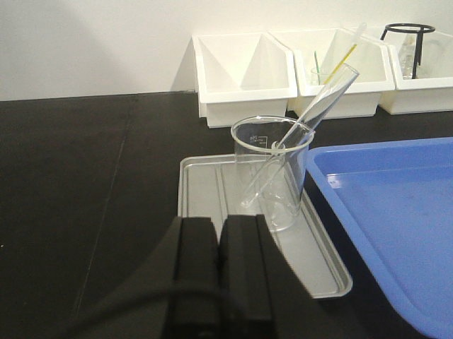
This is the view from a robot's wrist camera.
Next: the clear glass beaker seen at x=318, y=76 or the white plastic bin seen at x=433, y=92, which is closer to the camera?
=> the white plastic bin
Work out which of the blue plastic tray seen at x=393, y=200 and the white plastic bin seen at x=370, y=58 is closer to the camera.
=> the blue plastic tray
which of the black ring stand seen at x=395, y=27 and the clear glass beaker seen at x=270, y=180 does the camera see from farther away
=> the black ring stand
